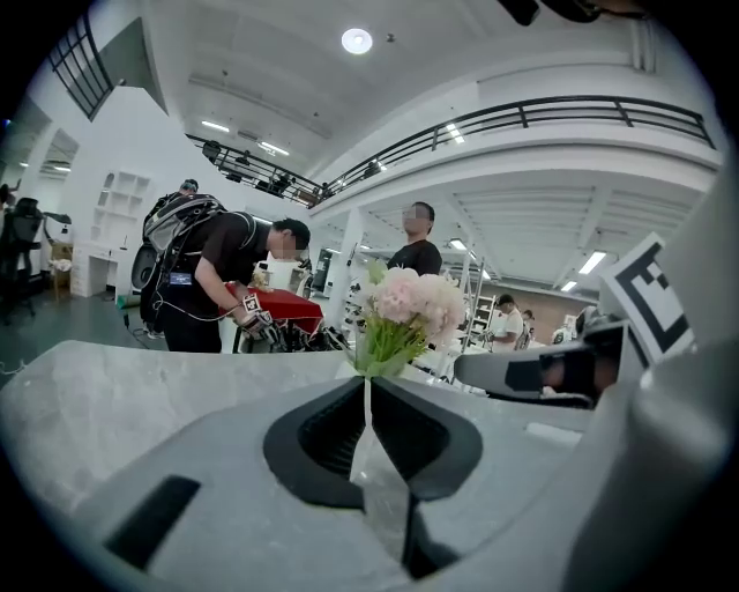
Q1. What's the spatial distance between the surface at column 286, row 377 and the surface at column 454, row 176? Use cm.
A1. 228.9 cm

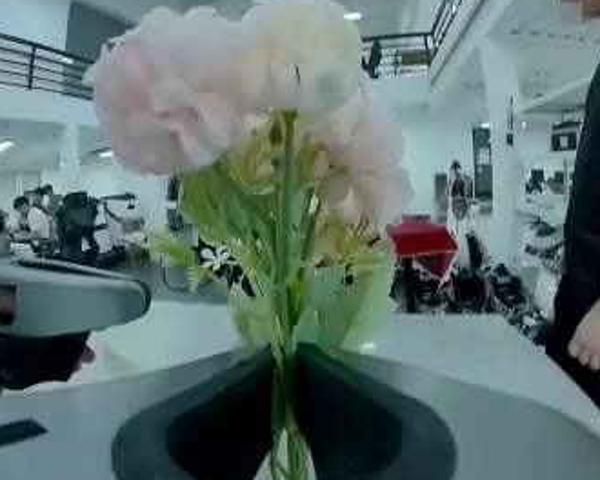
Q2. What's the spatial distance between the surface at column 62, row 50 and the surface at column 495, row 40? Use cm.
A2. 638.6 cm

